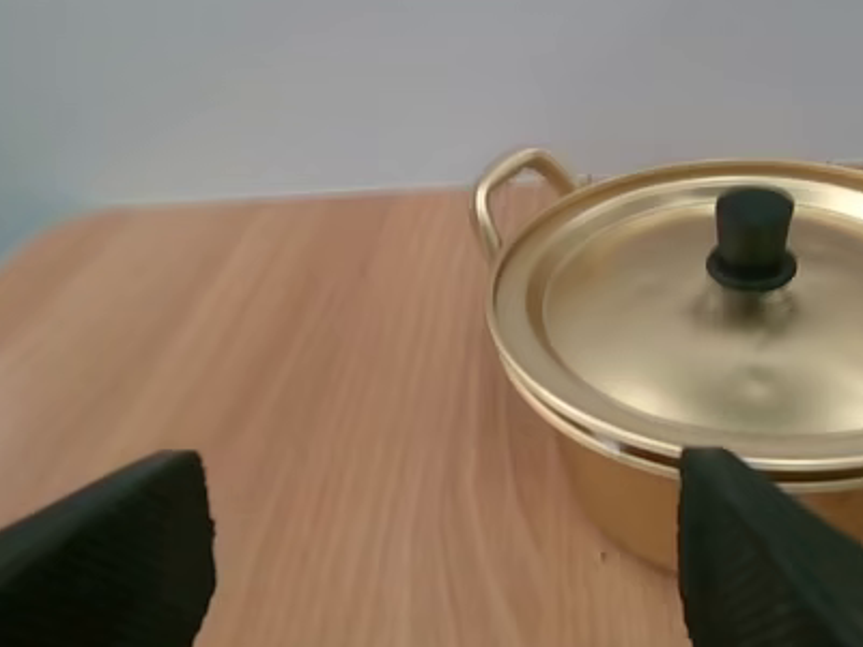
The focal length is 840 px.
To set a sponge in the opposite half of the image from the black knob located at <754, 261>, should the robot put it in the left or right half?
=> Left.
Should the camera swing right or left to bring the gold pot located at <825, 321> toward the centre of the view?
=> Right.
